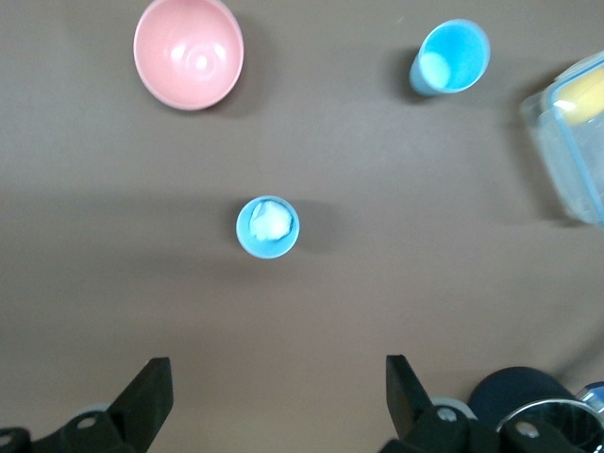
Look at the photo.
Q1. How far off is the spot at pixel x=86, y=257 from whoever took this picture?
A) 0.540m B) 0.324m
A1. A

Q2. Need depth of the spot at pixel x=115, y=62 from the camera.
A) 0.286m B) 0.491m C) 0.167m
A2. B

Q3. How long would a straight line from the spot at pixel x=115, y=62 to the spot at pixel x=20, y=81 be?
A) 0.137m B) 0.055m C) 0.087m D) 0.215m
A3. A

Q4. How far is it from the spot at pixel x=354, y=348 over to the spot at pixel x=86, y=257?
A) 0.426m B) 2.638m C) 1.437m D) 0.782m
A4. A

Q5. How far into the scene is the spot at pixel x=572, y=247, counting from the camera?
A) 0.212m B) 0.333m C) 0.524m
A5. C

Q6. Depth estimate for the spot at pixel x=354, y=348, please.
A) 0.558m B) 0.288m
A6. A

